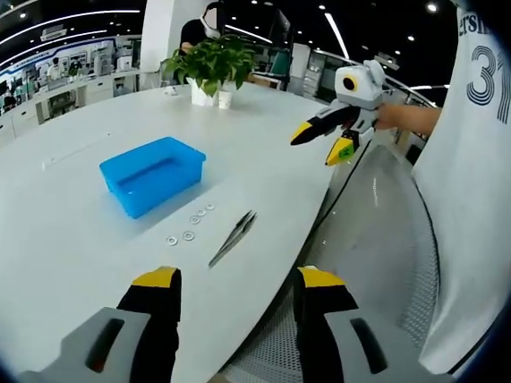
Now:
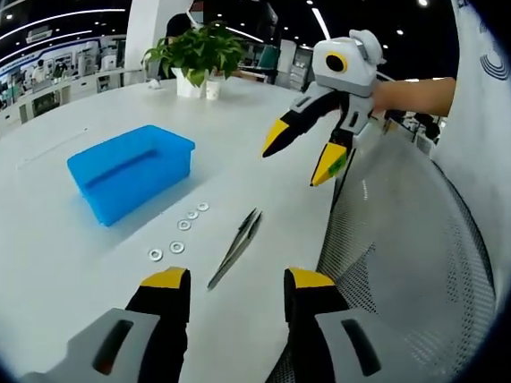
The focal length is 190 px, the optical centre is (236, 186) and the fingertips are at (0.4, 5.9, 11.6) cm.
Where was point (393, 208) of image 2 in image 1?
[371, 212]
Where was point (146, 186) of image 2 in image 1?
[166, 189]
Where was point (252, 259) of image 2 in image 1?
[245, 248]
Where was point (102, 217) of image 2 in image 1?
[130, 211]
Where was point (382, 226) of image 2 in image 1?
[360, 227]
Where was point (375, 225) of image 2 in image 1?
[354, 226]
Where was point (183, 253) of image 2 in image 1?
[192, 241]
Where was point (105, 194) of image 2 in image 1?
[135, 194]
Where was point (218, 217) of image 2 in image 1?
[221, 215]
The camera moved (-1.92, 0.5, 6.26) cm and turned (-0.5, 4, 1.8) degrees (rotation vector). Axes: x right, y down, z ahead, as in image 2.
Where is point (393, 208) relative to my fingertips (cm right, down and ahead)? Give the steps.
In image 1: (371, 212)
Lens distortion: too large to triangulate
Estimated depth ≈ 18.8 cm
Right of the camera ≈ 21.1 cm
Down from the camera ≈ 2.9 cm
From the fingertips = (right, down, depth) - fingertips = (21.1, 2.9, 18.8) - (0.4, 5.9, 11.6) = (20.7, -3.0, 7.2) cm
Is that point where the fingertips would close? no
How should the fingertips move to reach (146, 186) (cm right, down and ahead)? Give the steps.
In image 1: (166, 189)
Lens distortion: small
Without the rotation = (166, 189) rotated by (0.5, -4, -1.8) degrees = (151, 190)
Shift in x = 151 - 146 = 5 px, too small to triangulate
Estimated depth ≈ 21.7 cm
Right of the camera ≈ -11.2 cm
Down from the camera ≈ 0.0 cm
From the fingertips = (right, down, depth) - fingertips = (-11.2, 0.0, 21.7) - (0.4, 5.9, 11.6) = (-11.6, -5.9, 10.1) cm
Is that point where the fingertips would close? no
